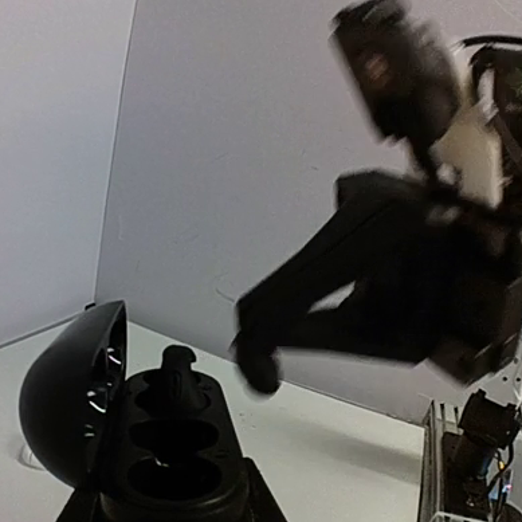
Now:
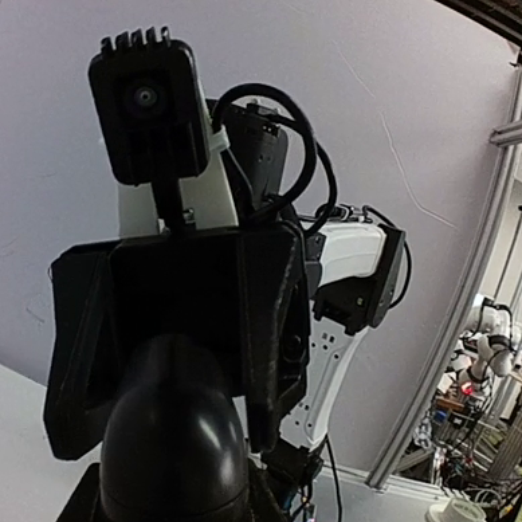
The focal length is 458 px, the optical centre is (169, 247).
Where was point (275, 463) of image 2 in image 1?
[473, 425]
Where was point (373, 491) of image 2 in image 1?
out of view
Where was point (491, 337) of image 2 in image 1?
out of view
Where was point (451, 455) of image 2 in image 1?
out of view
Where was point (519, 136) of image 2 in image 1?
out of view
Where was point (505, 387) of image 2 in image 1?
out of view
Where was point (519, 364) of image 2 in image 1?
out of view
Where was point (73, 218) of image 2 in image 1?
[252, 193]
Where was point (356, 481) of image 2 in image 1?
out of view
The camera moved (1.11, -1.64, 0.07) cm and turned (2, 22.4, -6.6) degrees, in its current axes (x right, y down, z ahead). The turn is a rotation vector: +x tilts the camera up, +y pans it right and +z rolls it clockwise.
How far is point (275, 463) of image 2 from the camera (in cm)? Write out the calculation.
In image 1: (473, 425)
Lens distortion: too large to triangulate
Depth: about 57.7 cm
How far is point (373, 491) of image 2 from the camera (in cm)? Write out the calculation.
In image 1: out of view, so can't triangulate
Depth: about 75.6 cm
